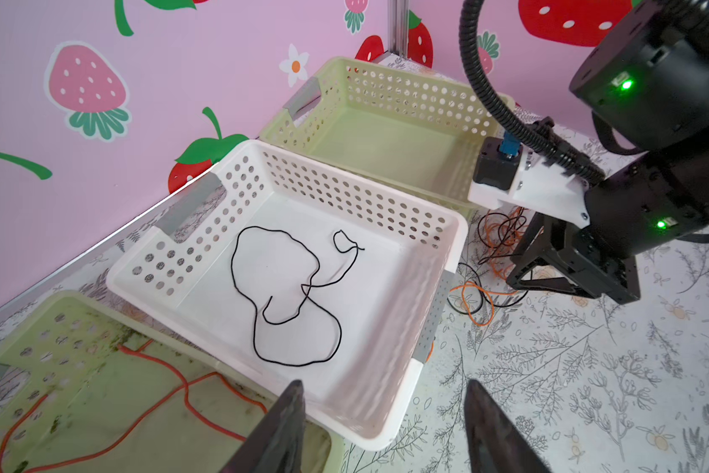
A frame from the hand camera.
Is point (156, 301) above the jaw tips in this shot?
Yes.
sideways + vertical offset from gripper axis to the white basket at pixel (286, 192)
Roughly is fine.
Move the gripper 14 cm left and 5 cm down.
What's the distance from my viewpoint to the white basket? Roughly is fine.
Around 41 cm.
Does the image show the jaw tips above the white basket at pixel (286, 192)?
No.
